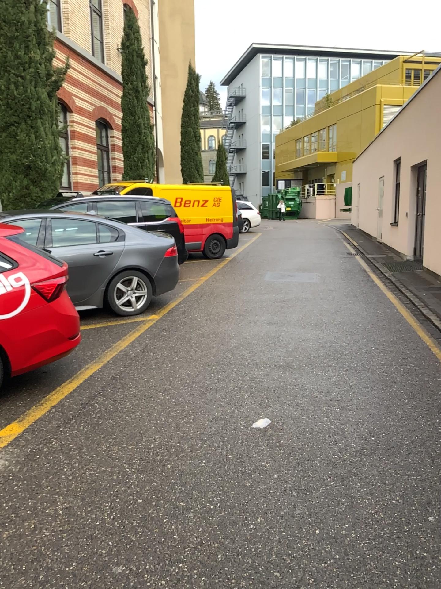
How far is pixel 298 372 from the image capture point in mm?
4387

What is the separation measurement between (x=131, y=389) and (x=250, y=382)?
1007 millimetres

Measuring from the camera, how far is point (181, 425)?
134 inches

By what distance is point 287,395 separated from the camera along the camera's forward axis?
12.8ft

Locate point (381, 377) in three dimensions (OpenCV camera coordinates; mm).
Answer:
(1397, 770, 4234)

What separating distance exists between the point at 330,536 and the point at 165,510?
81 centimetres

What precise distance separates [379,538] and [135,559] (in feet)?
3.68

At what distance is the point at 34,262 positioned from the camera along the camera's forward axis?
12.6 feet

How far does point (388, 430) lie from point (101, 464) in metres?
1.90

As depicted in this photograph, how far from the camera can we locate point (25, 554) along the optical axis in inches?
85.8

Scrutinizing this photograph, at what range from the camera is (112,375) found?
4.35 meters

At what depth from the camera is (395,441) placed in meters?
3.18

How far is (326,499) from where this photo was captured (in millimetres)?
2574

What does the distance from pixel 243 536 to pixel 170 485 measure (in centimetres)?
56

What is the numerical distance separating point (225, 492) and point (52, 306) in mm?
2077

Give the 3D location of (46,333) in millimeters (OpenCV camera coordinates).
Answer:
(-1352, 354, 3818)

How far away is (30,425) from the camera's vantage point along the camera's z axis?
11.0 feet

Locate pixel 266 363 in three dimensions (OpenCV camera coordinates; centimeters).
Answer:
(44, 71, 462)
